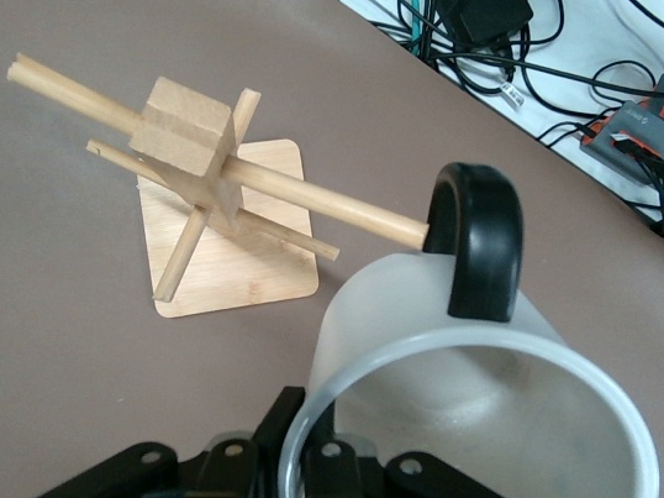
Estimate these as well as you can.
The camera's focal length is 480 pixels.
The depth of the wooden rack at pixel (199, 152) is 164 millimetres.
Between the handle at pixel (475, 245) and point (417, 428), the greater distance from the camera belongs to point (417, 428).
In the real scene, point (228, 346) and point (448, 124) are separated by 335 millimetres, point to point.
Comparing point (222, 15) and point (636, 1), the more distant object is point (636, 1).
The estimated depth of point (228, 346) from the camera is 480 millimetres.
